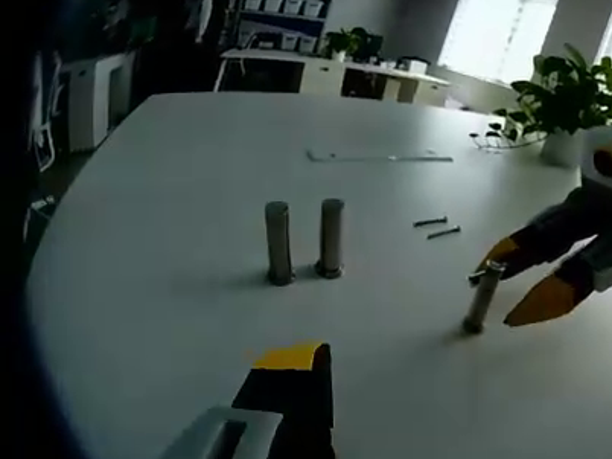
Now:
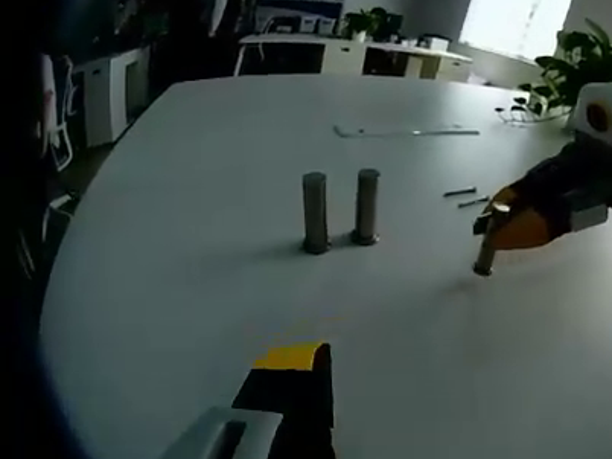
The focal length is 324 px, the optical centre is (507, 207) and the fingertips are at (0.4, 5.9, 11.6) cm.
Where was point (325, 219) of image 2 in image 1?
[289, 250]
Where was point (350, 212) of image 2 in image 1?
[315, 243]
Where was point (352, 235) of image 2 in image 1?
[317, 267]
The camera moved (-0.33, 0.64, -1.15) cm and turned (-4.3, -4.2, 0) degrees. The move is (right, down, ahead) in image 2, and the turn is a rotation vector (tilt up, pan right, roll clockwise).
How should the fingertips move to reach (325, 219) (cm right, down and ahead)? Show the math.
Same point in image 1: (289, 250)
Lens distortion: too large to triangulate
Depth ≈ 23.2 cm
Right of the camera ≈ -14.7 cm
Down from the camera ≈ 0.9 cm
From the fingertips = (right, down, depth) − fingertips = (-14.7, 0.9, 23.2) − (0.4, 5.9, 11.6) = (-15.1, -5.0, 11.6) cm
Between the fingers? no
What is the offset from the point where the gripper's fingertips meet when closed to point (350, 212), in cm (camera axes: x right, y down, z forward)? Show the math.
Same point in image 1: (315, 243)
Lens distortion: too large to triangulate
Depth ≈ 29.9 cm
Right of the camera ≈ -15.8 cm
Down from the camera ≈ 0.5 cm
From the fingertips = (right, down, depth) − fingertips = (-15.8, 0.5, 29.9) − (0.4, 5.9, 11.6) = (-16.2, -5.4, 18.3) cm
Between the fingers? no
